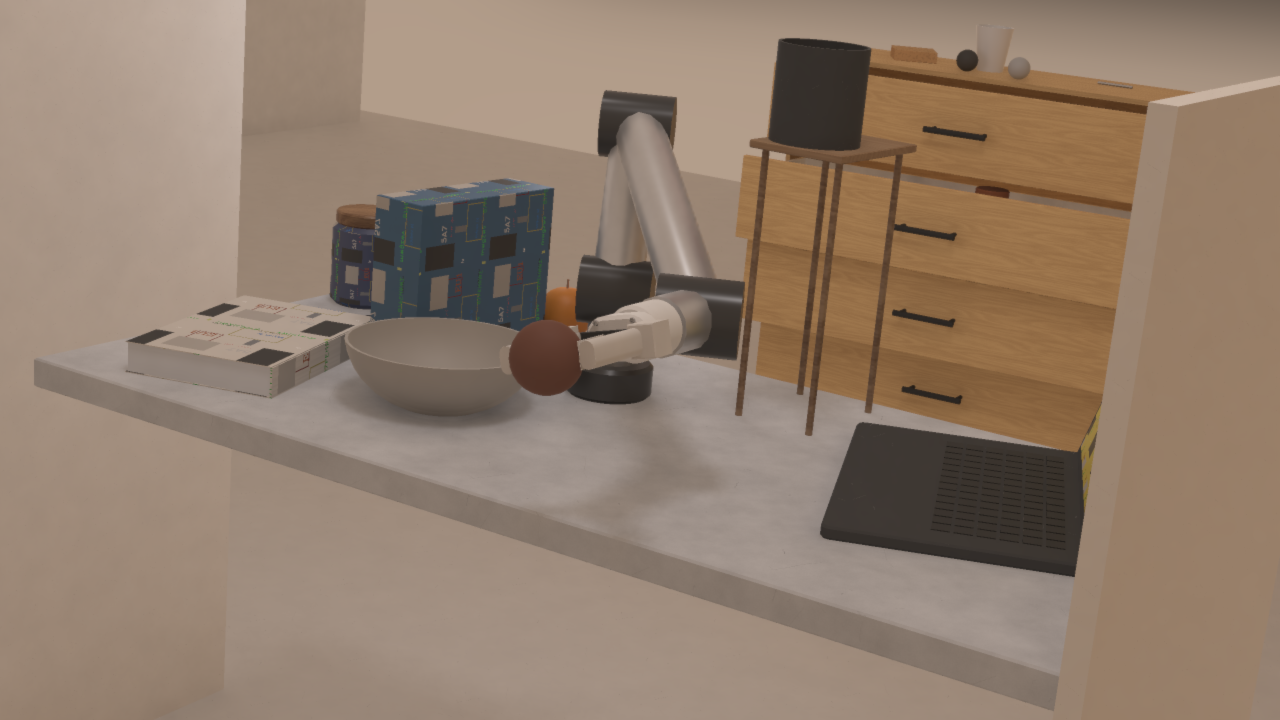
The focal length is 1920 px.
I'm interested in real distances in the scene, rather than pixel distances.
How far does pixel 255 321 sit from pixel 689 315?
600mm

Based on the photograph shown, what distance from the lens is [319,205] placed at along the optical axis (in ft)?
19.528

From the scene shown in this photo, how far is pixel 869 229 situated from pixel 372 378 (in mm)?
1707

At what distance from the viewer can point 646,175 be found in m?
1.822

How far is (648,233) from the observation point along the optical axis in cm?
175.3

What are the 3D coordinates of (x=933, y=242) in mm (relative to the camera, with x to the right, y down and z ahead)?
(505, -202, 3304)

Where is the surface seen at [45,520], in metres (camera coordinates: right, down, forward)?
(-0.712, 0.192, 2.298)

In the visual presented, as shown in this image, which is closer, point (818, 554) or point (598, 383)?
point (818, 554)

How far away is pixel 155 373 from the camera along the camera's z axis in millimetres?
1875

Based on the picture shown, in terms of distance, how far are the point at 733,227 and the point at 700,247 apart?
4.501 metres

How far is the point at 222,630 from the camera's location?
2.612 metres

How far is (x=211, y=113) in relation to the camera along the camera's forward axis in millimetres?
2387

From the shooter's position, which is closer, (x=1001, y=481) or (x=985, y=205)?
(x=1001, y=481)

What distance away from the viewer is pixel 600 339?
1427 mm

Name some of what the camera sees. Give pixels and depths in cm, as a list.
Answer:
- laptop [962,497]: 169.0 cm
- ball [545,358]: 140.7 cm

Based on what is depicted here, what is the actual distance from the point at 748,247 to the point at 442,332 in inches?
65.13

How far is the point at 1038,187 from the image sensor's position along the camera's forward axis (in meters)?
3.291
